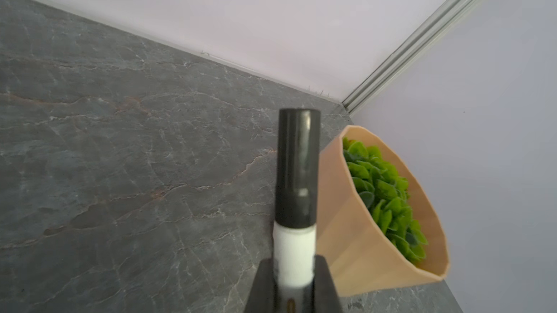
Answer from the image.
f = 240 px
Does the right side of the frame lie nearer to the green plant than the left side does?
yes
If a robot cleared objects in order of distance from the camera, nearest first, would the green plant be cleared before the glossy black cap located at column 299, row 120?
no
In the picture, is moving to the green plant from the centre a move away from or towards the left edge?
away from
